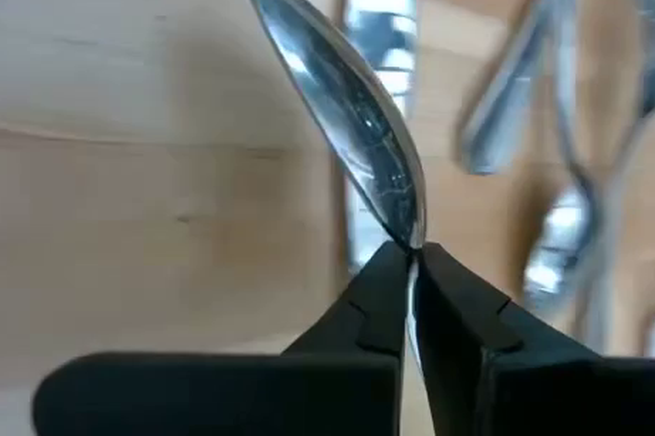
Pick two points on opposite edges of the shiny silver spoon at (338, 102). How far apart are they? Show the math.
Real span ≈ 1.5 cm
Edges: (314, 117), (378, 79)
Apparent span = √((378 − 314)² + (117 − 79)²) = 74 px
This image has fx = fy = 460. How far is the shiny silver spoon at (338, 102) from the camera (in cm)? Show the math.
Depth = focal length × real span ÷ apparent span = 460 × 1.5 ÷ 74 = 9.3 cm
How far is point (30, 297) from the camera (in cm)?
8.6
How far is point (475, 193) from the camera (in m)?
0.152
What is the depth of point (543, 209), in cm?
17.4
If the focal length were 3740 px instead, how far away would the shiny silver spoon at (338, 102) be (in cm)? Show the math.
Depth = focal length × real span ÷ apparent span = 3740 × 1.5 ÷ 74 = 75.8 cm
